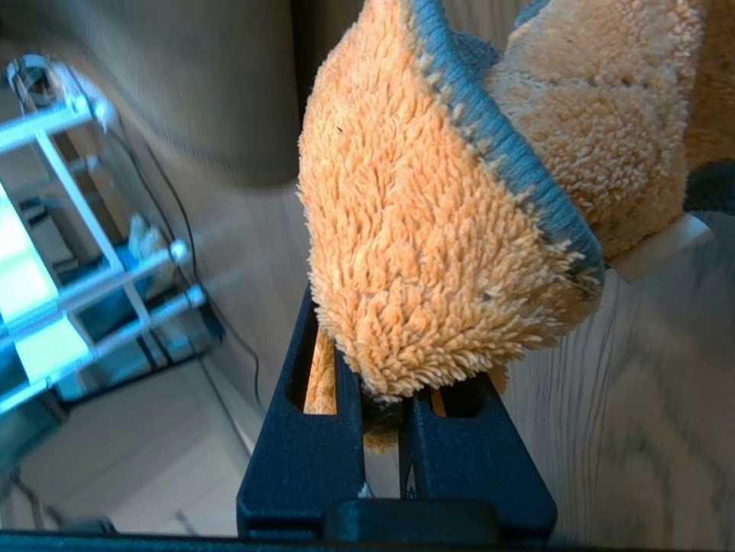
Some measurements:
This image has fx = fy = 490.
depth of the point at (727, 337) - 263 millimeters
distance from camera to the point at (616, 371) - 338 millimeters
range to the point at (193, 64) - 301 millimeters
estimated depth of the point at (719, 493) - 326 millimeters
the point at (724, 474) camera range - 314 millimeters
the point at (733, 457) observed depth - 302 millimeters
the point at (692, 440) depth from viewpoint - 320 millimeters
